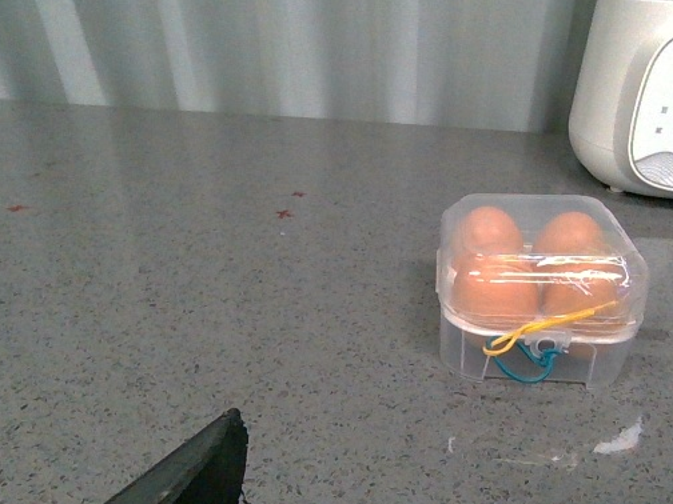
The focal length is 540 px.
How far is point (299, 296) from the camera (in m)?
0.330
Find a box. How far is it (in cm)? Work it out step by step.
Position in the image: (542, 276)
Edges: (435, 283), (646, 292)
Size in the image = √((646 − 435)² + (292 − 283)²) = 211 px
Real size ≈ 10.1 cm
Depth = focal length × real size ÷ size in the image = 540 × 10.1 ÷ 211 = 25.8 cm
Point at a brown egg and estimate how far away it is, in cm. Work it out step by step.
Position in the image: (494, 290)
Edges: (453, 291), (538, 295)
Size in the image = √((538 − 453)² + (295 − 291)²) = 85 px
Real size ≈ 4.0 cm
Depth = focal length × real size ÷ size in the image = 540 × 4.0 ÷ 85 = 25.4 cm
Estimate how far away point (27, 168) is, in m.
0.505
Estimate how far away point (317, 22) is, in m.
0.680
